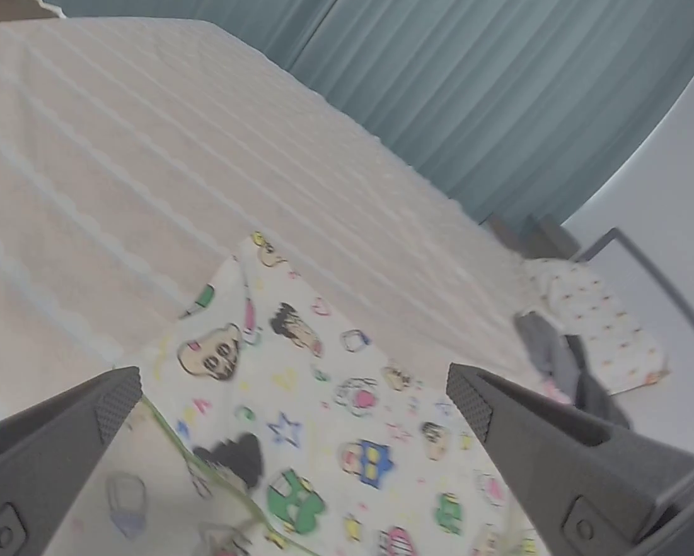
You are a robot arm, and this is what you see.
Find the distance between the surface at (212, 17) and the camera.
1032 mm
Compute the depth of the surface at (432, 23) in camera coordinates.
1083 mm
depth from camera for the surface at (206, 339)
241 mm
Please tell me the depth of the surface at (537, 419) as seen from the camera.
66 mm
